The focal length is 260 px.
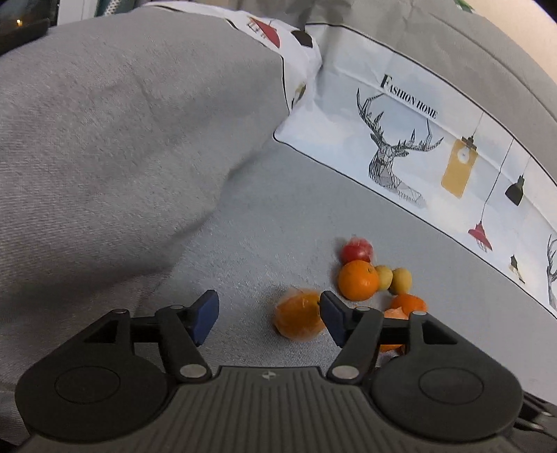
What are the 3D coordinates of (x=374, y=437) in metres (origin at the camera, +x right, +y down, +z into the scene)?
(0.021, 0.041, 0.037)

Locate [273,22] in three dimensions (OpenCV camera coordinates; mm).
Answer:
(4, -399, 377)

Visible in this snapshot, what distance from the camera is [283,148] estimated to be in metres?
0.373

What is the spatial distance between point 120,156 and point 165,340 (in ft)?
0.352

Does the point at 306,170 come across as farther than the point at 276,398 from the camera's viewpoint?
Yes

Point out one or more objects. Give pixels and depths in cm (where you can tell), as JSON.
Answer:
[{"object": "clear wrapper", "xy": [299, 320]}, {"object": "grey sheet", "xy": [271, 223], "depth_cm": 27.6}]

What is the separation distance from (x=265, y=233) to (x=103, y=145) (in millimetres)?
180

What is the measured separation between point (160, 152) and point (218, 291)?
0.120 m

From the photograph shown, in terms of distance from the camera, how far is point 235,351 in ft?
0.602

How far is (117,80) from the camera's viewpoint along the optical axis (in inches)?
4.28

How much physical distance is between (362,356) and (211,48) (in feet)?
0.787

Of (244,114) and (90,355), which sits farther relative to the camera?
(244,114)

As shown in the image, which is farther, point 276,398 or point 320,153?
point 320,153

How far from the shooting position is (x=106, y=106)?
107mm

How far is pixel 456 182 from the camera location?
414mm

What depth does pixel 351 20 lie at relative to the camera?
0.340 metres

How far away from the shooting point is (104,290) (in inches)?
5.80

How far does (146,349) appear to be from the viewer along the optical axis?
0.518 ft
